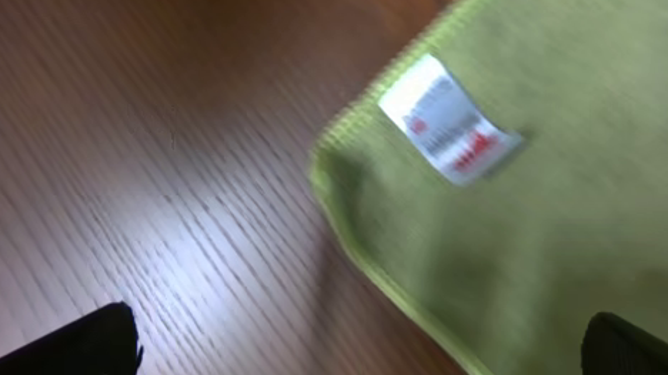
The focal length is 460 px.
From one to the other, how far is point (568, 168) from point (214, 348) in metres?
0.13

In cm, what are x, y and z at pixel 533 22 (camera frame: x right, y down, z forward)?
(5.7, -4.7, 12.8)

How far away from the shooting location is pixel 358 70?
0.14 meters

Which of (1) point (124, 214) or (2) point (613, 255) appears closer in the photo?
(2) point (613, 255)

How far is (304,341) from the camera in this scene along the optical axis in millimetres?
152

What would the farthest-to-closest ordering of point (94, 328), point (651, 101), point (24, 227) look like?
point (24, 227), point (651, 101), point (94, 328)

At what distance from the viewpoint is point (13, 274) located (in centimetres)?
17.7

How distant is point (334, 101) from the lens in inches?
5.64

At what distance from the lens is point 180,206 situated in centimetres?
15.9

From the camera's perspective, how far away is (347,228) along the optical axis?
0.15 metres

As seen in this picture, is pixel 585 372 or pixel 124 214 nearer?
pixel 585 372

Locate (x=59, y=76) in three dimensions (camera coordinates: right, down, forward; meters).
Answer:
(-0.096, -0.039, 0.166)

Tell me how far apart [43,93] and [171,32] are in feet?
0.18

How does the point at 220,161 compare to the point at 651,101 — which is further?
the point at 220,161

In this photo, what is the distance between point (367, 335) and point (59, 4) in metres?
0.15

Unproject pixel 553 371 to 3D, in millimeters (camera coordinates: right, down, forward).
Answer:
(65, 55, 135)

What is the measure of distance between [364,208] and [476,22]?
0.212 ft

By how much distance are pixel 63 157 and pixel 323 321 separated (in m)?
0.11

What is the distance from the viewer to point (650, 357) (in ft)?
0.24

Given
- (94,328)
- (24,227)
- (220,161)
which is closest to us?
(94,328)

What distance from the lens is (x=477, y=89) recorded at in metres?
0.13

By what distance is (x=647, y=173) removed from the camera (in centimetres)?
12.4

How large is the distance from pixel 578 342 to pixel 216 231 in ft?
0.39
